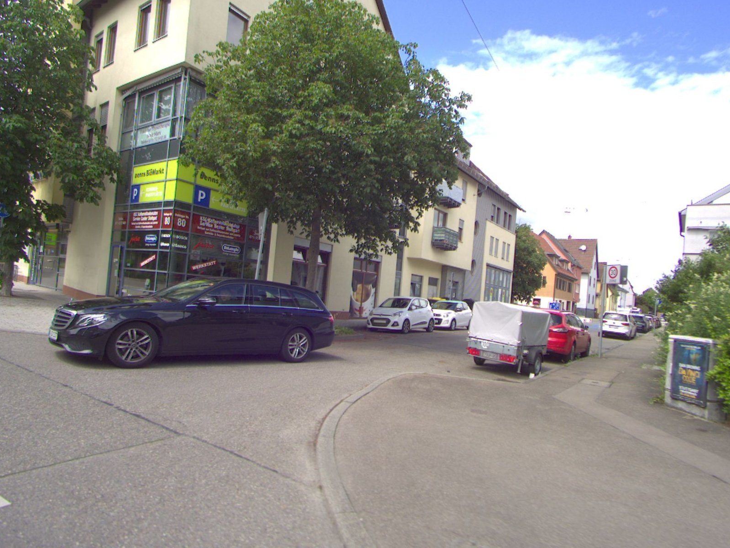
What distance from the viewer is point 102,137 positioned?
50.9 feet

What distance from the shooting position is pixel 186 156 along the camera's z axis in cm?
1188

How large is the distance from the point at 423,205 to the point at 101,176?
1055cm

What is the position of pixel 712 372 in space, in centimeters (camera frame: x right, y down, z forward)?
(501, 137, 634)

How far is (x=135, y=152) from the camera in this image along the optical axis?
16138 millimetres

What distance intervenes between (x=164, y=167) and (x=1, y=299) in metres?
6.65

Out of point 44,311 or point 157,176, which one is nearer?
point 44,311

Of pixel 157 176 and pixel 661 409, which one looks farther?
pixel 157 176

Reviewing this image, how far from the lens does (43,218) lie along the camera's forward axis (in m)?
18.3

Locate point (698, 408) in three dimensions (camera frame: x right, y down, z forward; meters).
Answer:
(4.95, 1.93, 6.52)

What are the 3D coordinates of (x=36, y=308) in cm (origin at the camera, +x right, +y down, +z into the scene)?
(-995, 100, 1384)

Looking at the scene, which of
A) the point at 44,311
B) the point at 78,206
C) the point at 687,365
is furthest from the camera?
the point at 78,206

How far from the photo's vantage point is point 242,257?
653 inches

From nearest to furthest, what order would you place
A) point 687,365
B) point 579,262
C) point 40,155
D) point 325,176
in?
point 687,365 → point 325,176 → point 40,155 → point 579,262

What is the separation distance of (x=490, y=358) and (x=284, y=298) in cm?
480

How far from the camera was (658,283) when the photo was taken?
12011 millimetres

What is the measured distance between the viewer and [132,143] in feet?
52.7

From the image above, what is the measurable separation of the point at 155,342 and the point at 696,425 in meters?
7.77

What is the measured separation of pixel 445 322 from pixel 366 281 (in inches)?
174

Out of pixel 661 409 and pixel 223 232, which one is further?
pixel 223 232

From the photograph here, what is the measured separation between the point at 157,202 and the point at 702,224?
86.1 ft

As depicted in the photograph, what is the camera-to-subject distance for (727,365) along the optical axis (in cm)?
618

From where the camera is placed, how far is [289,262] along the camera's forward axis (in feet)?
59.1
